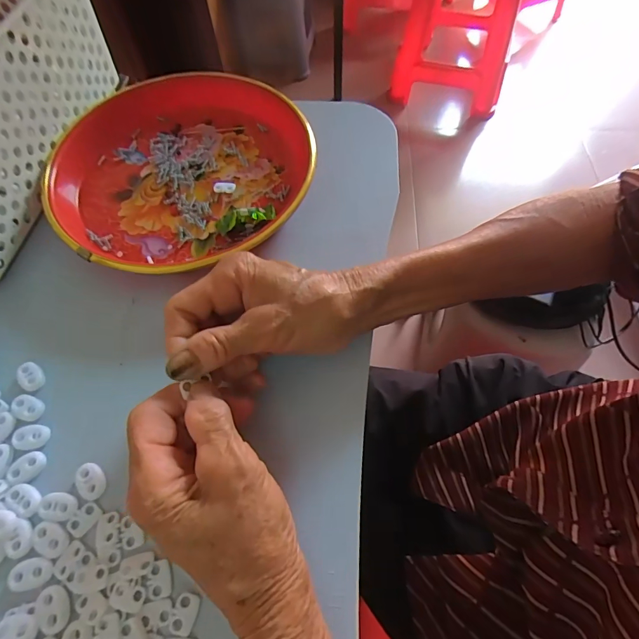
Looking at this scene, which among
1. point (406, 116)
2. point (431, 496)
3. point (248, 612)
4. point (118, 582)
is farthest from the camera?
point (406, 116)

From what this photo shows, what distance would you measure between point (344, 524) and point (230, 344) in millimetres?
129

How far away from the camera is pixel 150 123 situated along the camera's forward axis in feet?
1.233

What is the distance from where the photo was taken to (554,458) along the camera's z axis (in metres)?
0.288

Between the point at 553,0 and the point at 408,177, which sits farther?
the point at 553,0

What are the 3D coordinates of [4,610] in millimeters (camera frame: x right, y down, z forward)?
(-167, 155, 210)

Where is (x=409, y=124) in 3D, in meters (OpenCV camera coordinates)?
(0.353, -0.765, 1.555)

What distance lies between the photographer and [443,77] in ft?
4.694

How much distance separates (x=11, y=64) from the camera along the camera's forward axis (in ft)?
0.919

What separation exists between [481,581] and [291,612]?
0.196 meters

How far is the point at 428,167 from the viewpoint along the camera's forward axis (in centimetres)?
158.3

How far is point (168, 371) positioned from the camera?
0.206 meters

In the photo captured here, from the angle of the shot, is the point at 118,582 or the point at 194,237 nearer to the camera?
the point at 118,582

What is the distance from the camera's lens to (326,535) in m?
0.232

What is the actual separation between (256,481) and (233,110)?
0.340m

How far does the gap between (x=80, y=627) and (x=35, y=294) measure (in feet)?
0.738

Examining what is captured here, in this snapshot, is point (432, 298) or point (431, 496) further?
point (431, 496)

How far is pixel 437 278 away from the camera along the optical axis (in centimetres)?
26.1

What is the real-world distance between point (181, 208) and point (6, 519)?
24.0 centimetres

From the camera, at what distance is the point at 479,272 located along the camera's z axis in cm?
27.0

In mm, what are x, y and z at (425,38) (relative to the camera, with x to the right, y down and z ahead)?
(414, -1101, 1551)

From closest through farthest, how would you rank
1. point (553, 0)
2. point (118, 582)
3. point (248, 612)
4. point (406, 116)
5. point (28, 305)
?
point (248, 612)
point (118, 582)
point (28, 305)
point (406, 116)
point (553, 0)

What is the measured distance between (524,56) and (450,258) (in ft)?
7.546
